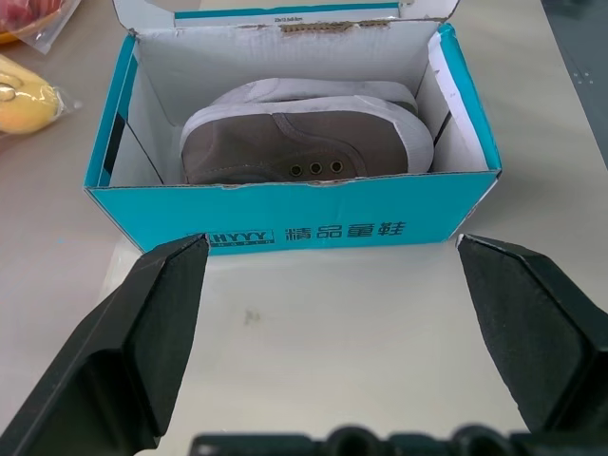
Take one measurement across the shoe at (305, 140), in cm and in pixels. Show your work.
Real span ~ 14.4 cm
Opposite edges: (180, 149), (429, 132)
Span in pixels = sqrt((429 - 180)**2 + (149 - 132)**2) = 250 px
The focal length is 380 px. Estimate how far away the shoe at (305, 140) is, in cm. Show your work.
Depth = focal length * real span / span in pixels = 380 * 14.4 / 250 = 21.9 cm
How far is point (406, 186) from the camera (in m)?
0.175
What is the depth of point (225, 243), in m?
0.218
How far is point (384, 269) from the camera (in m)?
0.230
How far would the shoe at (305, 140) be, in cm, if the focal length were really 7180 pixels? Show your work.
Depth = focal length * real span / span in pixels = 7180 * 14.4 / 250 = 413.6 cm
